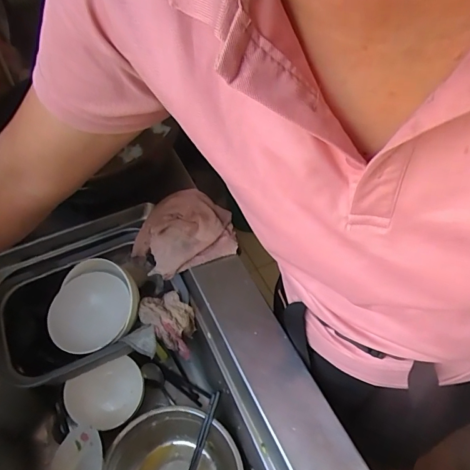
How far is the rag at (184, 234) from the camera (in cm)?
72.8
